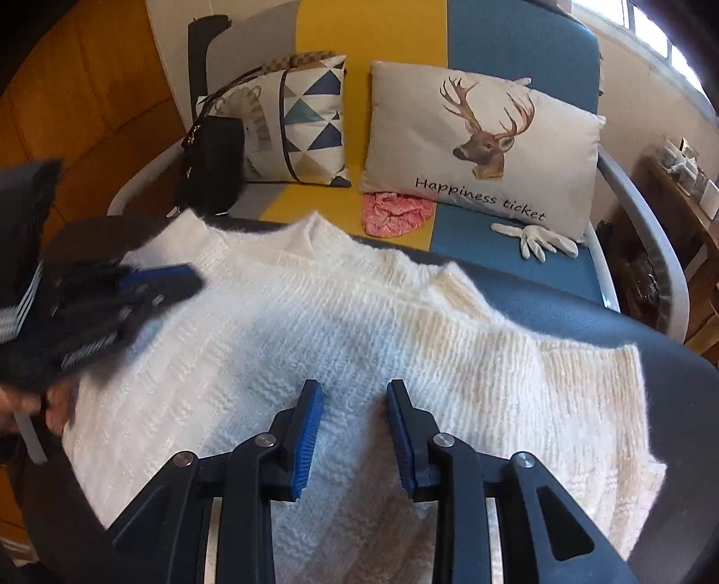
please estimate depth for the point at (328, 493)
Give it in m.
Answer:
0.103 meters.
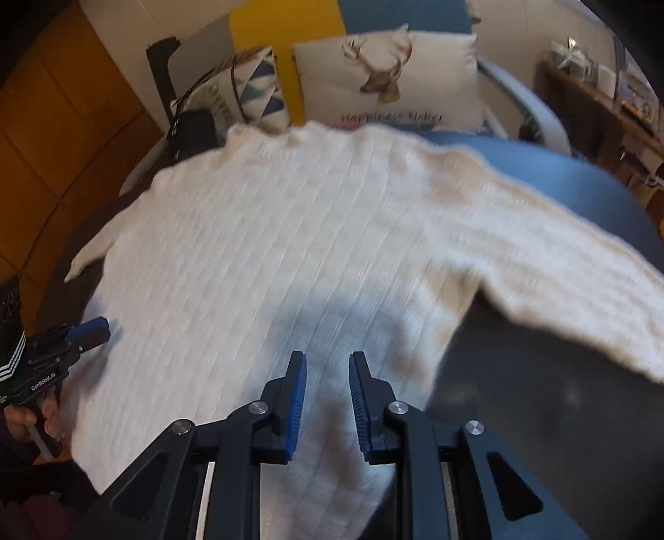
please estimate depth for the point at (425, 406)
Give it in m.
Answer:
0.131 meters.
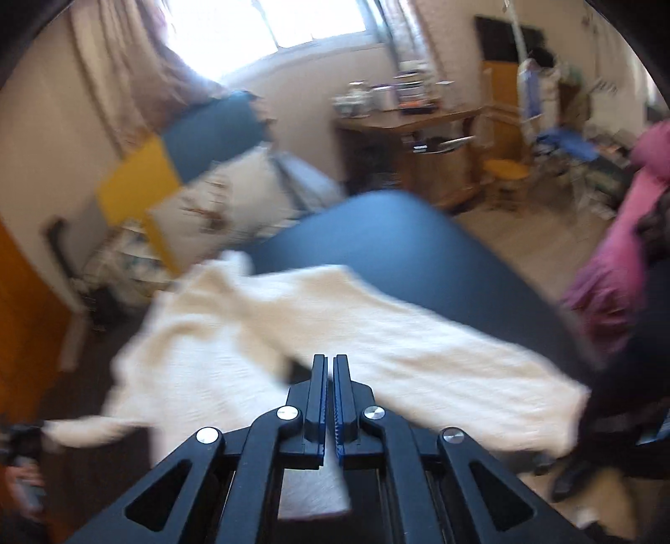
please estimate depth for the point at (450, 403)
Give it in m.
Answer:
0.213 meters.
